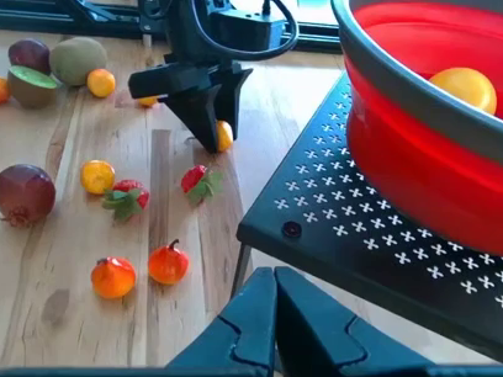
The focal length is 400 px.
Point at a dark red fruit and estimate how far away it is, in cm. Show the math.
Location: (24, 192)
Opposite edges: (24, 164), (24, 226)
Size in pixels = 226 - 164 = 62 px
Physical size ≈ 5.0 cm
Distance from the camera = focal length × physical size / size in pixels = 400 × 5.0 / 62 = 32.3 cm
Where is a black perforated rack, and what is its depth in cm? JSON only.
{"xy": [356, 224], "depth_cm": 20.1}
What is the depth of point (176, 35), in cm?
36.5
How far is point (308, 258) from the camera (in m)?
0.184
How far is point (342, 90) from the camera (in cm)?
29.3
